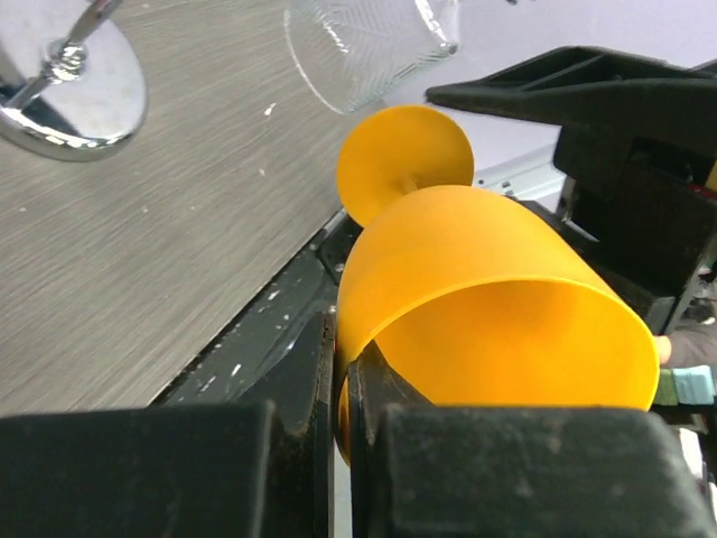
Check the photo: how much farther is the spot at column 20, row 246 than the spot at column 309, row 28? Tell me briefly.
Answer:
9.3 centimeters.
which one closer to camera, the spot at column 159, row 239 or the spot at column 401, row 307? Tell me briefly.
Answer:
The closer one is the spot at column 401, row 307.
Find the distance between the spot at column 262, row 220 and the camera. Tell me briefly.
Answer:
It's 53.4 centimeters away.
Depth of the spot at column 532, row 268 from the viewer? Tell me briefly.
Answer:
10.8 centimeters, roughly.
